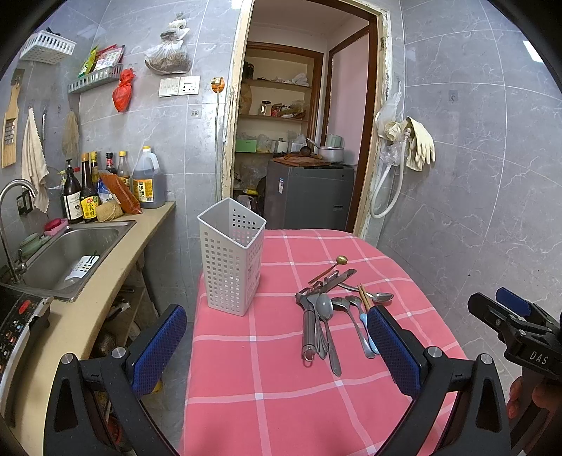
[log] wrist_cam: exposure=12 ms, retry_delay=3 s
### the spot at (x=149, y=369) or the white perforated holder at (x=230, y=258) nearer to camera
The spot at (x=149, y=369)

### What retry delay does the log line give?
3 s

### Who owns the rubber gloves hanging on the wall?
I can't tell from the photo who owns the gloves.

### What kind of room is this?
It looks like a kitchen with grey tiled walls.

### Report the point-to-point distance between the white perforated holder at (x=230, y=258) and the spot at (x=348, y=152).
150.3cm

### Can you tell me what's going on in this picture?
A robotic gripper or camera rig looks over a pink surface holding a pile of utensils and a white perforated basket, with a sink, counter and bottles to the left and a doorway to a shelved area behind.

